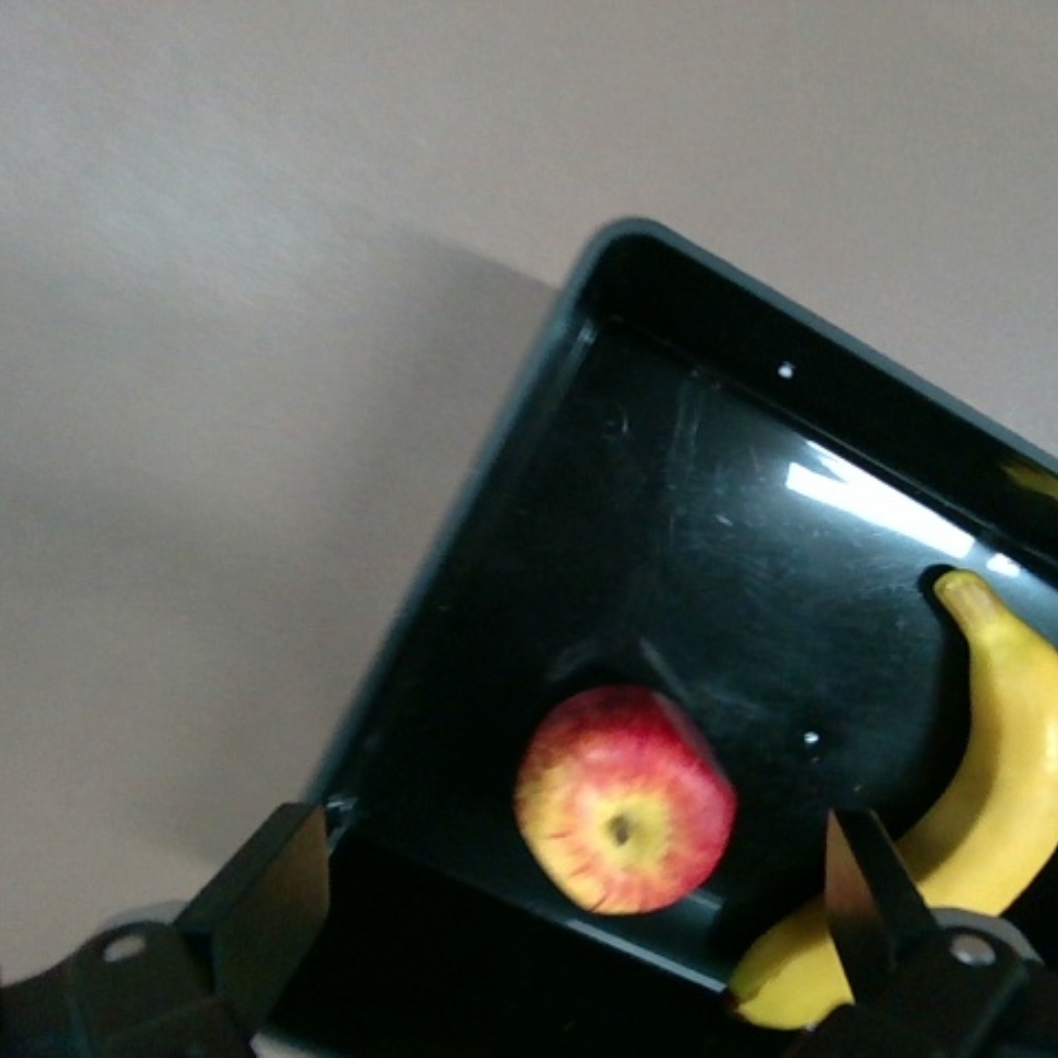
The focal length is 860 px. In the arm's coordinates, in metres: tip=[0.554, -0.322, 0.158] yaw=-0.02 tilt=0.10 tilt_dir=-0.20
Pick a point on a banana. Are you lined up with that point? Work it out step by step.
Banana: at (992, 827)
Going straight down, the gripper lands at: (563, 658)
Offset right in the picture ≈ 0.152 m
Offset up in the picture ≈ -0.061 m
Picture right, in the arm's axes = (cos(yaw), sin(yaw)) = (cos(-0.02), sin(-0.02)) = (1.000, -0.020)
Picture up, in the arm's axes = (-sin(yaw), cos(yaw)) = (0.020, 1.000)
Move = offset right × picture right + offset up × picture up = 0.152 × (1.000, -0.020) + (-0.061) × (0.020, 1.000) = (0.151, -0.064) m
New position = tip + move = (0.554, -0.322) + (0.151, -0.064) = (0.705, -0.386) m
Length of the move = √(0.151² + (-0.064)²) = 0.164 m
Lined up (within 0.02 m)? 0.164 ≥ 0.02, so no
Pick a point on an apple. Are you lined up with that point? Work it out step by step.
Apple: at (627, 803)
Going straight down, the gripper lands at: (563, 658)
Offset right in the picture ≈ 0.018 m
Offset up in the picture ≈ -0.032 m
Picture right, in the arm's axes = (cos(yaw), sin(yaw)) = (cos(-0.02), sin(-0.02)) = (1.000, -0.020)
Picture up, in the arm's axes = (-sin(yaw), cos(yaw)) = (0.020, 1.000)
Move = offset right × picture right + offset up × picture up = 0.018 × (1.000, -0.020) + (-0.032) × (0.020, 1.000) = (0.017, -0.032) m
New position = tip + move = (0.554, -0.322) + (0.017, -0.032) = (0.571, -0.354) m
Length of the move = √(0.017² + (-0.032)²) = 0.036 m
Lined up (within 0.02 m)? 0.036 ≥ 0.02, so no
